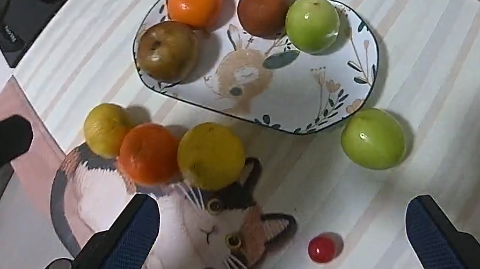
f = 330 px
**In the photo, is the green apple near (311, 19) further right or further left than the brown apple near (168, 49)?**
right

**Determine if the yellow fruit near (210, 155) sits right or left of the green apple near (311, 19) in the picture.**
left

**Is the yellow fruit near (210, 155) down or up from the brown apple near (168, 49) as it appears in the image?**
down

